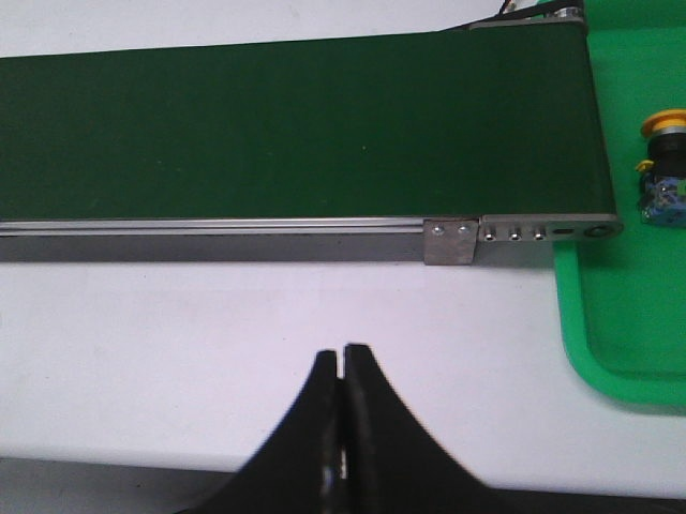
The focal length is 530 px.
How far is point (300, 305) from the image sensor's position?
384 millimetres

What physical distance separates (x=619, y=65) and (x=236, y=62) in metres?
0.307

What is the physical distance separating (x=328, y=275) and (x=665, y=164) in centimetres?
24.4

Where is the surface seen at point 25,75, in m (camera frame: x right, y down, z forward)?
(-0.245, -0.132, 0.414)

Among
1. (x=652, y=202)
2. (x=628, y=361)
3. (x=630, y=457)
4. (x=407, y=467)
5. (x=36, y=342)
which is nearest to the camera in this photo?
(x=407, y=467)

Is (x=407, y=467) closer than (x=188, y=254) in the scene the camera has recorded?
Yes

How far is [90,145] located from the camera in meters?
0.379

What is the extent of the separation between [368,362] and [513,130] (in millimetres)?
279

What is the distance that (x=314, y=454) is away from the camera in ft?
0.241

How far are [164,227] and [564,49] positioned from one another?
0.296 m

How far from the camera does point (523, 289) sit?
36.9 cm

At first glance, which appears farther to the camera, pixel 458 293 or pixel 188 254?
pixel 188 254

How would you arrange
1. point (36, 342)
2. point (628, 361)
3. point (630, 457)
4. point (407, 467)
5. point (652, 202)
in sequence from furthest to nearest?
1. point (36, 342)
2. point (652, 202)
3. point (628, 361)
4. point (630, 457)
5. point (407, 467)

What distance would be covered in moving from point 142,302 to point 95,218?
7.7 cm

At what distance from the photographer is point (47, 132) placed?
388mm

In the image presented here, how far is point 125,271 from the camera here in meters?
0.413

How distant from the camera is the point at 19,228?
36.4 centimetres

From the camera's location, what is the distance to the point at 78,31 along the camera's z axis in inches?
20.77

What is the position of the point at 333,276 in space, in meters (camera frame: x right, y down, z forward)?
(-0.004, 0.024, 0.390)

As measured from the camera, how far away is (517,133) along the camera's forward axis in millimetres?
342

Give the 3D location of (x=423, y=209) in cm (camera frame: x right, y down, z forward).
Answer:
(5.2, -2.2, 32.8)

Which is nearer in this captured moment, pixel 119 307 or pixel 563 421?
pixel 563 421

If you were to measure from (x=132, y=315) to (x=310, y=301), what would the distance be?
134 millimetres
